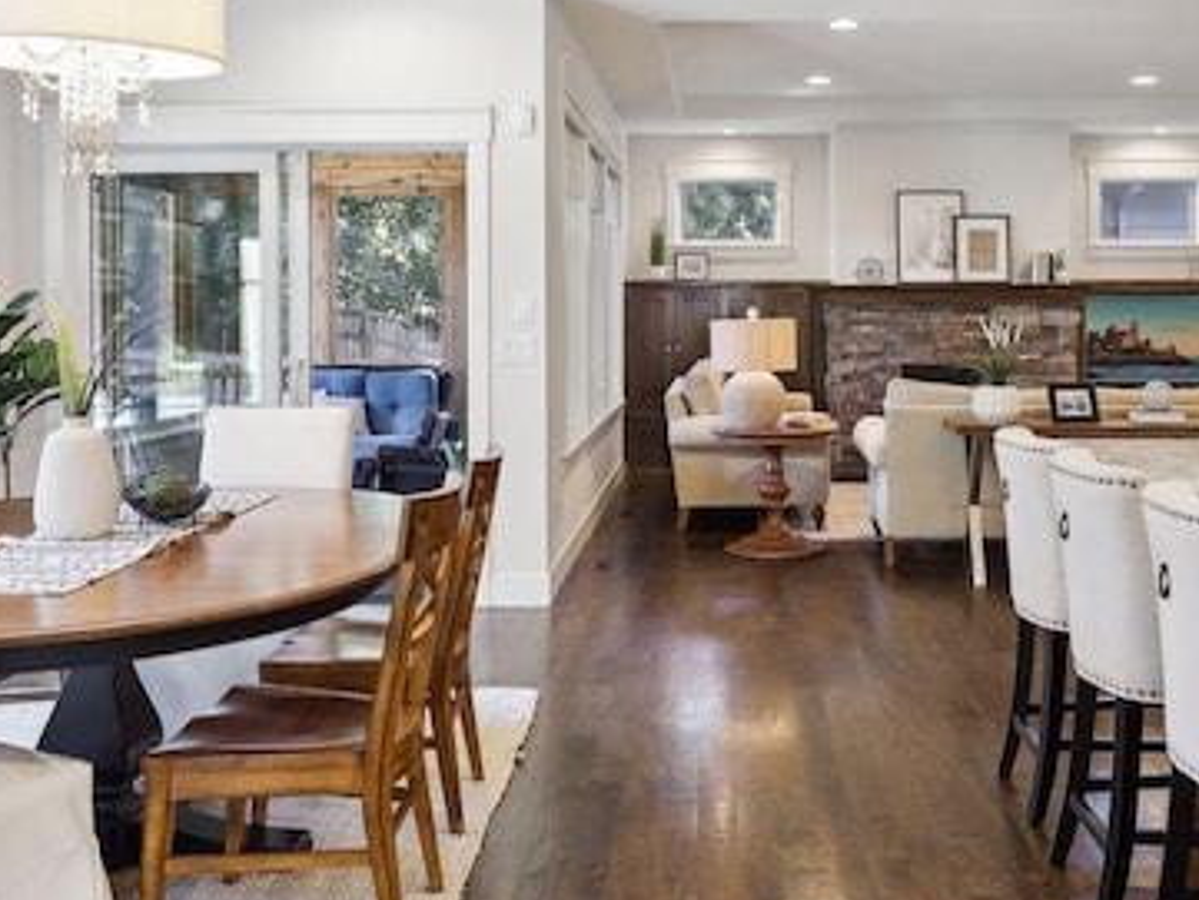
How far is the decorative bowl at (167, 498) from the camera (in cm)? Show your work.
Edge pixels: (123, 494), (210, 494)
True size ≈ 20.0 cm
Size in pixels = 210 - 123 = 87 px
Focal length ≈ 1250 px
Distance = focal length × true size / size in pixels = 1250 × 20.0 / 87 = 287.4 cm
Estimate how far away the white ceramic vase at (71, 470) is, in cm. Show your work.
Edge pixels: (78, 416), (78, 540)
True size ≈ 26.7 cm
Size in pixels = 540 - 416 = 124 px
Distance = focal length × true size / size in pixels = 1250 × 26.7 / 124 = 269.2 cm
